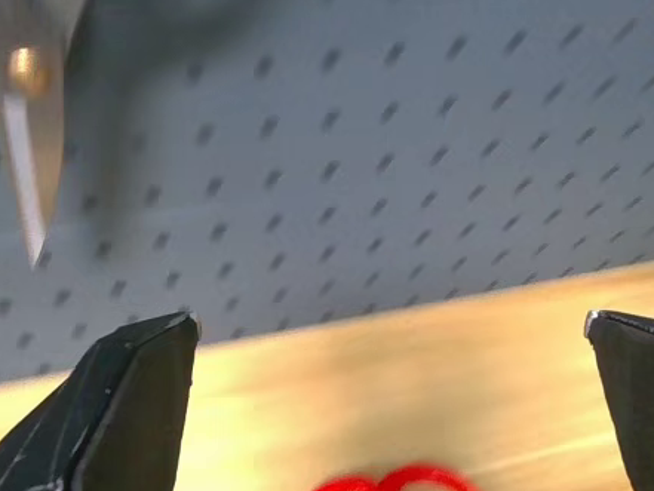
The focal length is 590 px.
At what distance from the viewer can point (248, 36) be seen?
0.665 feet

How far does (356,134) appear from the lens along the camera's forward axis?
241 mm

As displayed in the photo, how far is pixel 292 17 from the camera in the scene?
0.201m

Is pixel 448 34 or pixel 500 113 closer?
pixel 448 34

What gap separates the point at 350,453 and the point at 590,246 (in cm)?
18.1

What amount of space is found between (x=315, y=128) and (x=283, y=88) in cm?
2.2

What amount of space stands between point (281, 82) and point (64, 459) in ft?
0.576

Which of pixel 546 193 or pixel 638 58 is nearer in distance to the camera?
pixel 638 58

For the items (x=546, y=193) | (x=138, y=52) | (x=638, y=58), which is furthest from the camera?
(x=546, y=193)

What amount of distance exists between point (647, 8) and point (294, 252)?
0.180m

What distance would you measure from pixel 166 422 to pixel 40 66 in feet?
0.396

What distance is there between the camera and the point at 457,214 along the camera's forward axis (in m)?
0.288

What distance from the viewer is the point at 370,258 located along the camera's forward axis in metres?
0.296

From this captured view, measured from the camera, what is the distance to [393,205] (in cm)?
27.4

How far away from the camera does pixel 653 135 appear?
0.916 ft

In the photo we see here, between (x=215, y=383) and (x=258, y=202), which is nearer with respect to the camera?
(x=258, y=202)

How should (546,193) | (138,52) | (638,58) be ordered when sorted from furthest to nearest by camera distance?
1. (546,193)
2. (638,58)
3. (138,52)

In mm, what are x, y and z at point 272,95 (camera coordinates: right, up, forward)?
(-20, 55, 220)

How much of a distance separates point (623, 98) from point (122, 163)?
216mm

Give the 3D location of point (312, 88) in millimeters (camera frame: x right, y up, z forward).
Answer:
(-5, 58, 221)

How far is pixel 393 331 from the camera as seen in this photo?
1.044 ft

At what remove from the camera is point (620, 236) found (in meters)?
0.330

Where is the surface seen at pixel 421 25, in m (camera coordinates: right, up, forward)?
(0.034, 0.079, 0.214)
